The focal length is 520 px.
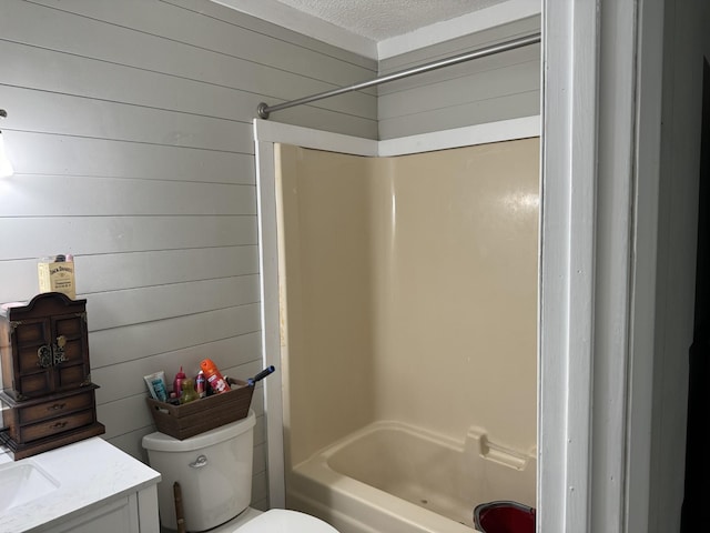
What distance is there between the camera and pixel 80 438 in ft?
5.01

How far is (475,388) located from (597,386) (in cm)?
192

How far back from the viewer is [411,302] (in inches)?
106

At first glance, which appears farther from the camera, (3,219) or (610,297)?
(3,219)

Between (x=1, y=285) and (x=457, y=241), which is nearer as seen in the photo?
(x=1, y=285)

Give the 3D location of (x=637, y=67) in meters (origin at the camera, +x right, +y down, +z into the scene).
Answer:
(0.32, -0.23, 0.60)

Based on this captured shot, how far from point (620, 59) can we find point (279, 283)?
182cm

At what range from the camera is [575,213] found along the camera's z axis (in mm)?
638

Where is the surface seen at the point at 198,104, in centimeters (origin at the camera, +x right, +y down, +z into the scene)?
(-60, -61, 198)

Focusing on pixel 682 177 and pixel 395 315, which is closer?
pixel 682 177

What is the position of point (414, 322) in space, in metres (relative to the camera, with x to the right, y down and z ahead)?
(0.31, 0.29, 2.69)

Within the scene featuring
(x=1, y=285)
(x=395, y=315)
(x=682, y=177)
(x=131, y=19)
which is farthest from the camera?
(x=395, y=315)

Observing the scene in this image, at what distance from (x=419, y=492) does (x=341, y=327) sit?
0.90 metres

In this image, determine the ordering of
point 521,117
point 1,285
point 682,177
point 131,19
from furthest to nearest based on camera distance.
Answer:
point 521,117 → point 131,19 → point 1,285 → point 682,177

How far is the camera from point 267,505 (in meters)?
2.26

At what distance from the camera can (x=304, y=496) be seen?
2238mm

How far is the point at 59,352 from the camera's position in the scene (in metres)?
1.48

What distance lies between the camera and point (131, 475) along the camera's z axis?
1.32 m

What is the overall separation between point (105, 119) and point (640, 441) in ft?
5.72

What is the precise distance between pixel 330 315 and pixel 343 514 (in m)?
0.87

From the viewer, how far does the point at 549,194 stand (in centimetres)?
66

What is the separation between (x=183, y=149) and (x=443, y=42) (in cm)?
136

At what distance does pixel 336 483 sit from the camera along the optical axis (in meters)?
2.14
